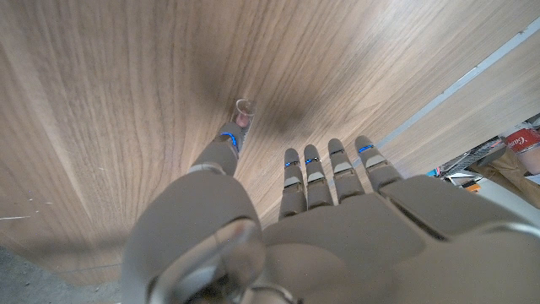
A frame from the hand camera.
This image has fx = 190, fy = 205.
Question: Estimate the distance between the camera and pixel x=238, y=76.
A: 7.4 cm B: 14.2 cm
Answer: B: 14.2 cm

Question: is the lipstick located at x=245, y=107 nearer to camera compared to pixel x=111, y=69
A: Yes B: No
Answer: B: No

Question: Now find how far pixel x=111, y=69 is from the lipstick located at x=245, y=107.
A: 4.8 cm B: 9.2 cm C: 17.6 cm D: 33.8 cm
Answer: B: 9.2 cm

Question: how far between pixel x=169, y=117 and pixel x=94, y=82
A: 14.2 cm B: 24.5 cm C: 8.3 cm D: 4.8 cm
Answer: D: 4.8 cm

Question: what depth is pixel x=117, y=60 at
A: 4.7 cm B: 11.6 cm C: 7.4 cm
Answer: B: 11.6 cm

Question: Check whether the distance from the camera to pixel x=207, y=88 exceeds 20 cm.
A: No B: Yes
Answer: A: No

